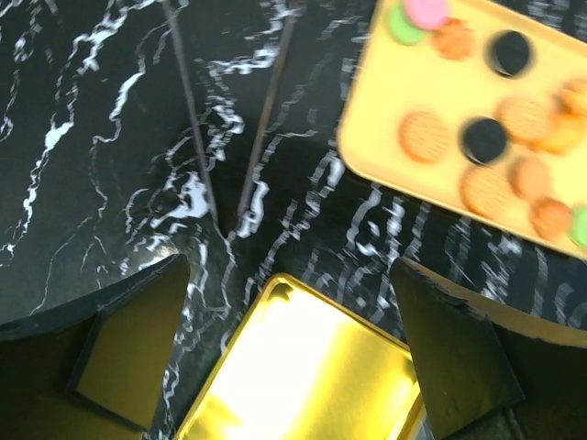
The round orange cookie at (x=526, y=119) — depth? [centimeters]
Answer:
34.9 cm
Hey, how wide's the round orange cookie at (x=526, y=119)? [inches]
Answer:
2.1 in
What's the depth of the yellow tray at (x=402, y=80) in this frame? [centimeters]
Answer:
34.8 cm
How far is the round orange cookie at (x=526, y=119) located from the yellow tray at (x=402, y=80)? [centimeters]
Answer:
13.0 cm
